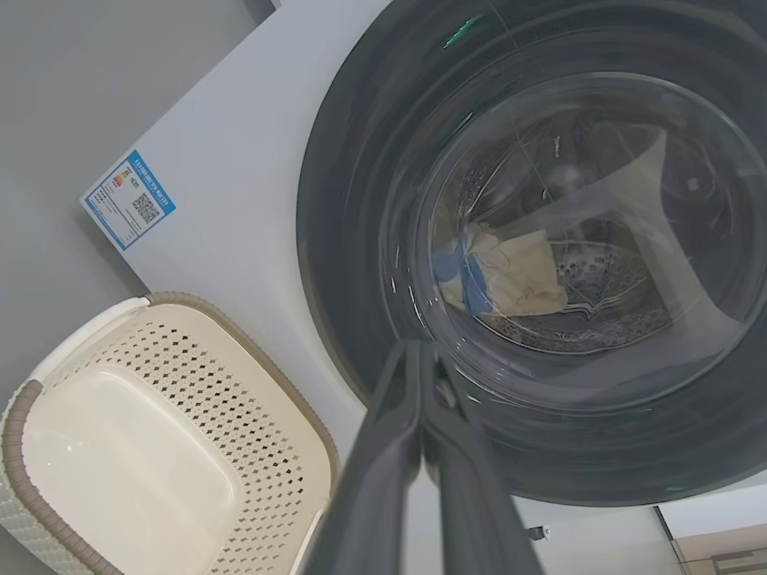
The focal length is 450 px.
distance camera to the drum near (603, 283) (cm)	35
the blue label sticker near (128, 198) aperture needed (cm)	6
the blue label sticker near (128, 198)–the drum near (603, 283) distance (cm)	40
